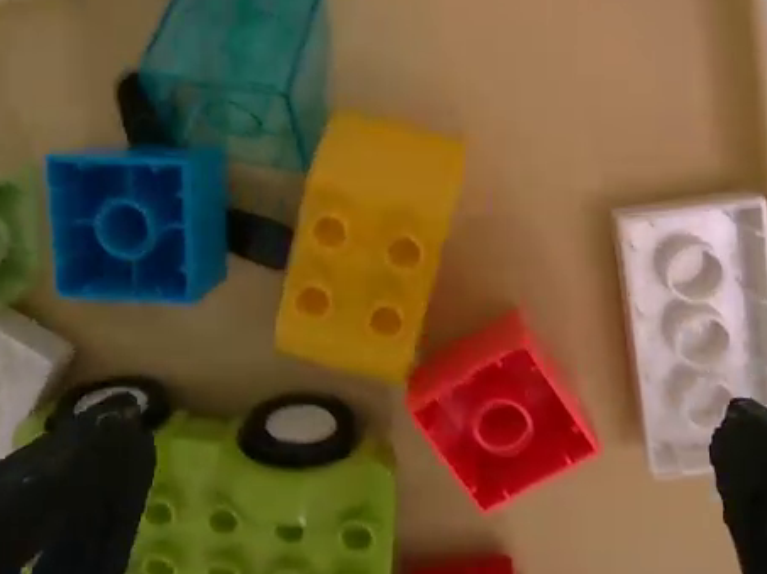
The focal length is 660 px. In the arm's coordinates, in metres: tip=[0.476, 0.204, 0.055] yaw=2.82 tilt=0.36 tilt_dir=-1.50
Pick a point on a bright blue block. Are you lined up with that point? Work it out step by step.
Bright blue block: pixel (139, 227)
Where the gripper would land: (470, 298)
Gap right in the image ≈ -0.070 m
Gap up in the image ≈ 0.021 m
Image right, in the arm's axes = (cos(yaw), sin(yaw)) = (cos(2.82), sin(2.82)) = (-0.949, 0.316)
Image up, in the arm's axes = (-sin(yaw), cos(yaw)) = (-0.316, -0.949)
Move = gap right × image right + gap up × image up = -0.070 × (-0.949, 0.316) + 0.021 × (-0.316, -0.949) = (0.060, -0.042) m
Goal = tip + move = (0.476, 0.204) + (0.060, -0.042) = (0.536, 0.162) m
Length of the move = √(0.060² + (-0.042)²) = 0.073 m
Lined up (within 0.02 m)? 0.073 ≥ 0.02, so no
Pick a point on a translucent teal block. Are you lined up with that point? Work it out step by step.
Translucent teal block: pixel (234, 63)
Where the gripper would land: (470, 298)
Gap right in the image ≈ -0.046 m
Gap up in the image ≈ 0.056 m
Image right, in the arm's axes = (cos(yaw), sin(yaw)) = (cos(2.82), sin(2.82)) = (-0.949, 0.316)
Image up, in the arm's axes = (-sin(yaw), cos(yaw)) = (-0.316, -0.949)
Move = gap right × image right + gap up × image up = -0.046 × (-0.949, 0.316) + 0.056 × (-0.316, -0.949) = (0.026, -0.068) m
Goal = tip + move = (0.476, 0.204) + (0.026, -0.068) = (0.502, 0.136) m
Length of the move = √(0.026² + (-0.068)²) = 0.073 m
Lined up (within 0.02 m)? 0.073 ≥ 0.02, so no
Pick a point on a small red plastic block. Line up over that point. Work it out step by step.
Small red plastic block: pixel (503, 408)
Where the gripper would land: (470, 298)
Gap right in the image ≈ 0.009 m
Gap up in the image ≈ -0.021 m
Image right, in the arm's axes = (cos(yaw), sin(yaw)) = (cos(2.82), sin(2.82)) = (-0.949, 0.316)
Image up, in the arm's axes = (-sin(yaw), cos(yaw)) = (-0.316, -0.949)
Move = gap right × image right + gap up × image up = 0.009 × (-0.949, 0.316) + (-0.021) × (-0.316, -0.949) = (-0.002, 0.023) m
Goal = tip + move = (0.476, 0.204) + (-0.002, 0.023) = (0.474, 0.227) m
Length of the move = √((-0.002)² + 0.023²) = 0.023 m
Lined up already (within 0.02 m)? 0.023 ≥ 0.02, so no
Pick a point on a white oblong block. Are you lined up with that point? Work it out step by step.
White oblong block: pixel (698, 332)
Where the gripper would land: (470, 298)
Gap right in the image ≈ 0.053 m
Gap up in the image ≈ -0.005 m
Image right, in the arm's axes = (cos(yaw), sin(yaw)) = (cos(2.82), sin(2.82)) = (-0.949, 0.316)
Image up, in the arm's axes = (-sin(yaw), cos(yaw)) = (-0.316, -0.949)
Move = gap right × image right + gap up × image up = 0.053 × (-0.949, 0.316) + (-0.005) × (-0.316, -0.949) = (-0.049, 0.021) m
Goal = tip + move = (0.476, 0.204) + (-0.049, 0.021) = (0.427, 0.225) m
Length of the move = √((-0.049)² + 0.021²) = 0.053 m
Lined up (within 0.02 m)? 0.053 ≥ 0.02, so no
